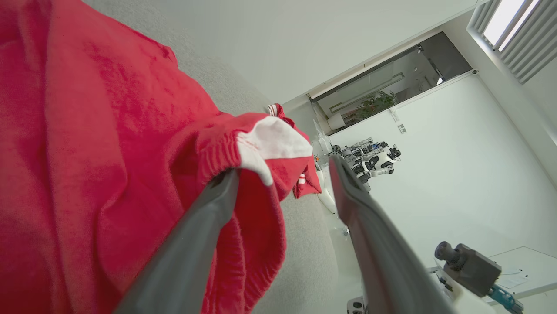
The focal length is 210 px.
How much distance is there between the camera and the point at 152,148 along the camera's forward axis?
11.8cm

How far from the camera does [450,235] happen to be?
2.89 meters

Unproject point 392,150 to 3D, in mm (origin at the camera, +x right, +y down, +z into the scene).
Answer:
(1378, 2, 2553)

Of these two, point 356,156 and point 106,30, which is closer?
point 106,30

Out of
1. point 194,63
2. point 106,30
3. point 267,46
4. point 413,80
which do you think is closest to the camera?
point 106,30

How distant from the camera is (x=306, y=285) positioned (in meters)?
0.31

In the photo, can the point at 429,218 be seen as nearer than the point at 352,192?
No

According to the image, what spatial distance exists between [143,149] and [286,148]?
0.09m

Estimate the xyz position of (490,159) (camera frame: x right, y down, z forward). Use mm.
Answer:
(3053, 141, 2930)

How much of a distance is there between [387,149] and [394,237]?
286.9cm

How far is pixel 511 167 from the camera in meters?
2.74

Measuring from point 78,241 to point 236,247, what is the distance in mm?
63

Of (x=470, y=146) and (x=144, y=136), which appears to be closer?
(x=144, y=136)

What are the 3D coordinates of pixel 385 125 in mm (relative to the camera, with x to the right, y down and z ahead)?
(1837, -422, 3615)

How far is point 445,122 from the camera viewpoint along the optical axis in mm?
3266

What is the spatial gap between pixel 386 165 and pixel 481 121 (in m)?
1.94

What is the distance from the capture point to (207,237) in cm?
6.9

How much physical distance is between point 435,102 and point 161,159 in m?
4.28

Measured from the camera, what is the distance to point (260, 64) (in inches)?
33.72

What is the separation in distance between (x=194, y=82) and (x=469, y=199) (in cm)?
397.7

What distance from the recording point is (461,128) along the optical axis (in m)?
3.16

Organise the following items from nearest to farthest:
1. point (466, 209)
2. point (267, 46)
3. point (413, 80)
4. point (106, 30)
point (106, 30), point (267, 46), point (466, 209), point (413, 80)

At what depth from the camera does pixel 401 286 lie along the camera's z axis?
5.3 centimetres
